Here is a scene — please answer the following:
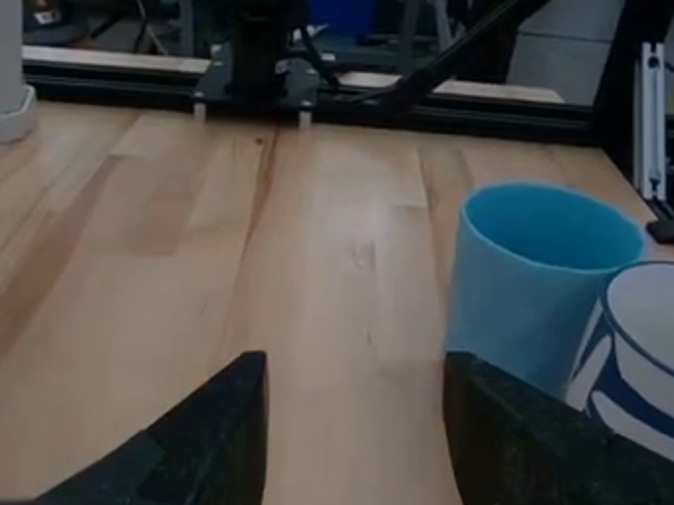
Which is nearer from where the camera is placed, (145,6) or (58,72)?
(58,72)

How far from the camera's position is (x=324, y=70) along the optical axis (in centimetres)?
71.0

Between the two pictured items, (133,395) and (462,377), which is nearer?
(462,377)

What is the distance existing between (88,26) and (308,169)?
118.14 inches

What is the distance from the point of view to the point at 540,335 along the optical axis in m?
0.304

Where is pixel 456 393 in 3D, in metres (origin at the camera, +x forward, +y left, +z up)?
(0.099, -0.018, -0.022)

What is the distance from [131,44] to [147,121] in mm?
3014

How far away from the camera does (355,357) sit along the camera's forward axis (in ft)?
1.203

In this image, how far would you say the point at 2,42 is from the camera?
1.763ft

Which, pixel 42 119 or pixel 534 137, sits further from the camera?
pixel 534 137

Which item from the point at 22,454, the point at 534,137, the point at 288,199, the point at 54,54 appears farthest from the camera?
the point at 54,54

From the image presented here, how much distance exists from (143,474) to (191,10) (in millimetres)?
3432

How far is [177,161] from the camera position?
1.856 ft

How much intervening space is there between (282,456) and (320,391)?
0.048 meters

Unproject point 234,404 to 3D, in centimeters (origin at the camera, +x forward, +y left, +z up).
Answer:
(8.2, 1.3, -2.0)

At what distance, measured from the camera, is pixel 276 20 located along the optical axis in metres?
0.620

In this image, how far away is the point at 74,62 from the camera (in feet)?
2.413

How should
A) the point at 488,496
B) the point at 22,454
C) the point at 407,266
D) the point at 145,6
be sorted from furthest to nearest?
the point at 145,6
the point at 407,266
the point at 22,454
the point at 488,496

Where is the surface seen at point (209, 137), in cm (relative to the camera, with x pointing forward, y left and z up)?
(61.6, 12.4, 11.0)

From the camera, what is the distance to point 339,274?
43.8 cm

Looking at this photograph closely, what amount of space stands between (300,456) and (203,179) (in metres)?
0.301

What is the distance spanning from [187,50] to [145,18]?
0.334m

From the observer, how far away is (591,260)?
34.1cm
